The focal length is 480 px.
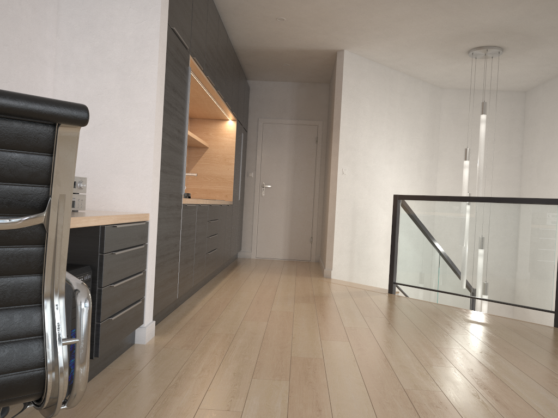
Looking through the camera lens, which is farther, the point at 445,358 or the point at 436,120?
the point at 436,120

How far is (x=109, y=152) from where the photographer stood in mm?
2774

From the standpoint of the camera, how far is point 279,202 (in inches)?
288

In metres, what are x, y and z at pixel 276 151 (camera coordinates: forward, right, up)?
(7.31, -0.05, 0.88)

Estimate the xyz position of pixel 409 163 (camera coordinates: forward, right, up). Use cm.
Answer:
(670, 181, 63)

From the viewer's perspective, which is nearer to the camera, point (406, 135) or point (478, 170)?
point (478, 170)

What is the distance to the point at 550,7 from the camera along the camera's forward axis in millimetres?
4248

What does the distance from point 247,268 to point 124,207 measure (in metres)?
3.52

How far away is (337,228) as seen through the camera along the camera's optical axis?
5.72 metres

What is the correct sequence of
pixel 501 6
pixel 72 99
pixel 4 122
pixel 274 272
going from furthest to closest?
pixel 274 272 → pixel 501 6 → pixel 72 99 → pixel 4 122

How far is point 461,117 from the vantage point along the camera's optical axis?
719 cm

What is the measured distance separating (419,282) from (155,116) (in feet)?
10.0

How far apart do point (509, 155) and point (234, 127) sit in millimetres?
4120

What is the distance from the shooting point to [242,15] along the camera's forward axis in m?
4.80

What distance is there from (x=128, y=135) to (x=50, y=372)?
2052mm

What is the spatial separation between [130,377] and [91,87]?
63.9 inches

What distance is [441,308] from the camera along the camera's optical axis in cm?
426

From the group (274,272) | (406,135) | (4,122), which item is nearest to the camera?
(4,122)

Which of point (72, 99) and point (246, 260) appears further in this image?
point (246, 260)

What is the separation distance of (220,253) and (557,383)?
3.62 m

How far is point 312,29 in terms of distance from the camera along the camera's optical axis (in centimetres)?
507

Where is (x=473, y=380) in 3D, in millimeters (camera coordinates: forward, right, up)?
(2452, 988, -870)

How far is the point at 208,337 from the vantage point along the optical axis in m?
2.96
